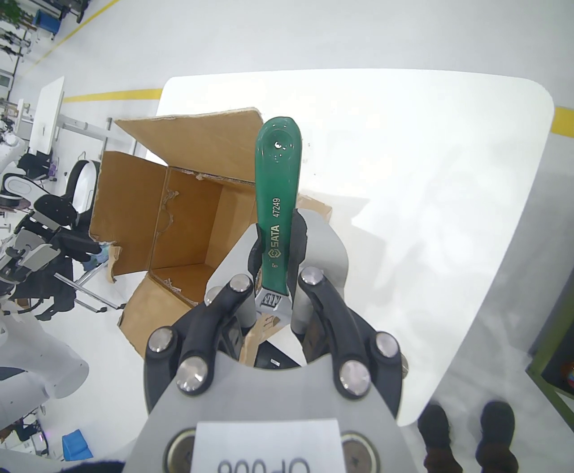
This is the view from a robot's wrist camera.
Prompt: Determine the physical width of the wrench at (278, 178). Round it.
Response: 2cm

